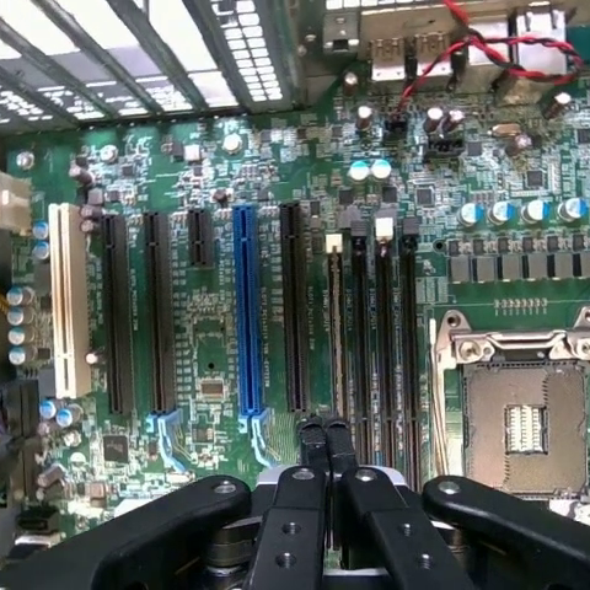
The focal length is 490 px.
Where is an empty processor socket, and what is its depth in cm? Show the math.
Pixel: (525, 418)
Opposite edges: (467, 430), (585, 428)
Apparent size = √((585 - 467)² + (430 - 428)²) = 118 px
True size ≈ 4.8 cm
Distance from the camera = focal length × true size / apparent size = 490 × 4.8 / 118 = 19.9 cm
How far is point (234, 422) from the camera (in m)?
0.221
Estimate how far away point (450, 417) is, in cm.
20.8
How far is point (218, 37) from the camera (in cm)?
15.2
